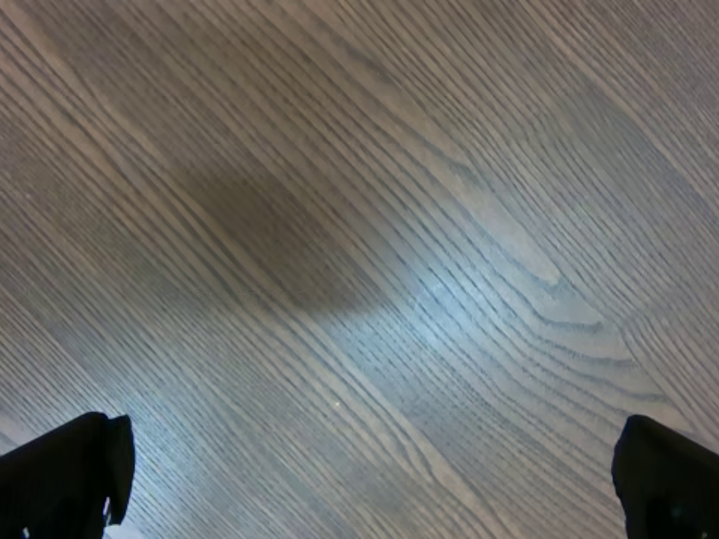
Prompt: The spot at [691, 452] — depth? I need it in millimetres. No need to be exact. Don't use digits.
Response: seventy-five millimetres

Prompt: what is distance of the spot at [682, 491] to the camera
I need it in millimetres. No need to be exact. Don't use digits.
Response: seventy-one millimetres

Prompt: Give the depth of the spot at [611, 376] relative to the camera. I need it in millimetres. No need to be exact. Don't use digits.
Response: two hundred ninety millimetres

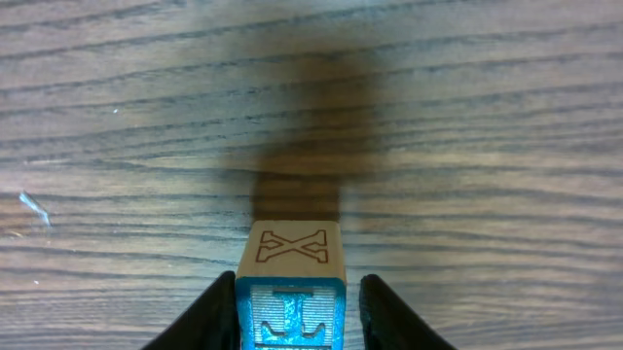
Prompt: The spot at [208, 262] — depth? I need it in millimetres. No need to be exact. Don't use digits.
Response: one hundred sixteen millimetres

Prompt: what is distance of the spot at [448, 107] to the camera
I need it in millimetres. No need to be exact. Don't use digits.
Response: ninety-four millimetres

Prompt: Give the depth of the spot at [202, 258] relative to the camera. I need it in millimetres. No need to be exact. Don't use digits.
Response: one hundred fifteen millimetres

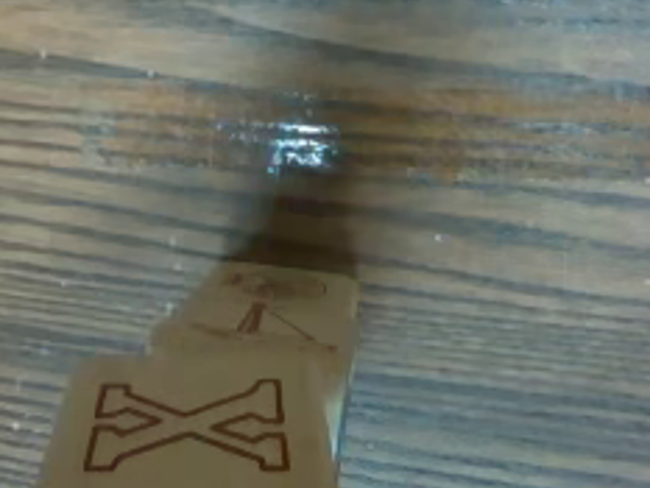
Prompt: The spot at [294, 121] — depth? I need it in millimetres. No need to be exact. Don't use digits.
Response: one hundred eighty-five millimetres

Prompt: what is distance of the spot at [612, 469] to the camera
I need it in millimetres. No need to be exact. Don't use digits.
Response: one hundred ninety-two millimetres

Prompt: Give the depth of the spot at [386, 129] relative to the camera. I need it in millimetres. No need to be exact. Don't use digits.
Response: one hundred eighty-three millimetres

